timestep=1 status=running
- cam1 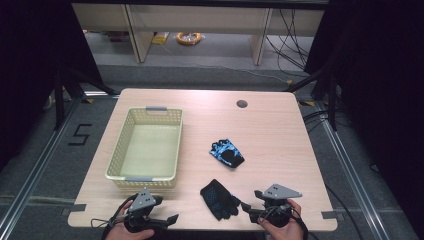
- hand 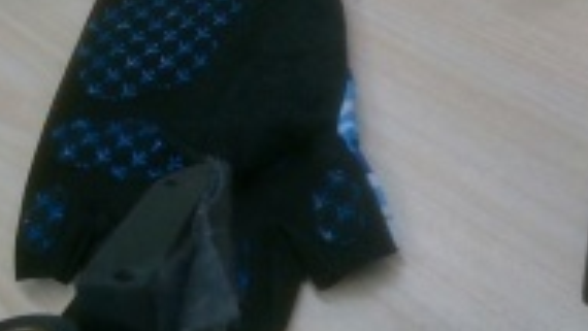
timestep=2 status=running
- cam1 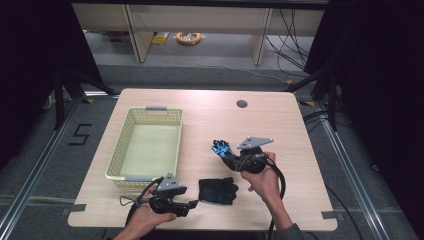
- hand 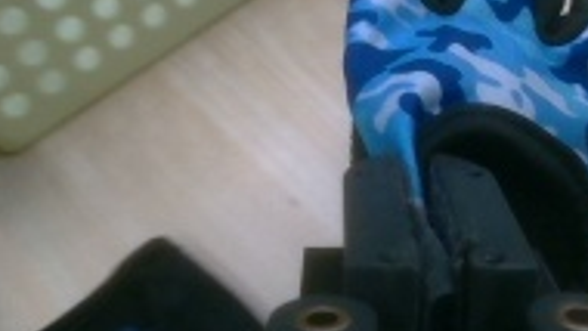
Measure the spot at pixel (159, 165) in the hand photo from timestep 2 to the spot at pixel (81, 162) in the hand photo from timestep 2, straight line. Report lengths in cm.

approx 3.0cm

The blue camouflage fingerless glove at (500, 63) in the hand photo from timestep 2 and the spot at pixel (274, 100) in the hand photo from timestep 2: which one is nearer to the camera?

The blue camouflage fingerless glove at (500, 63) in the hand photo from timestep 2 is closer to the camera.

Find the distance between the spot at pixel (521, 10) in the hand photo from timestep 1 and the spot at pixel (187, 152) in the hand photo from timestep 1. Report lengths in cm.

10.2cm or so.

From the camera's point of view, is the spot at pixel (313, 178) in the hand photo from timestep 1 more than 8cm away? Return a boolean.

true

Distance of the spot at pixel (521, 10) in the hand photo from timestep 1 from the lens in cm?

Around 18.7cm.

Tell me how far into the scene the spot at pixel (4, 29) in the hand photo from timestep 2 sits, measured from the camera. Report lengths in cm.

22.3cm.

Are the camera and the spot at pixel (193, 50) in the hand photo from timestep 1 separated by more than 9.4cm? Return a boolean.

true

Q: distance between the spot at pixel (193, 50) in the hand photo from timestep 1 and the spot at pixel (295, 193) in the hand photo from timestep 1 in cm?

Looks like 5.5cm.

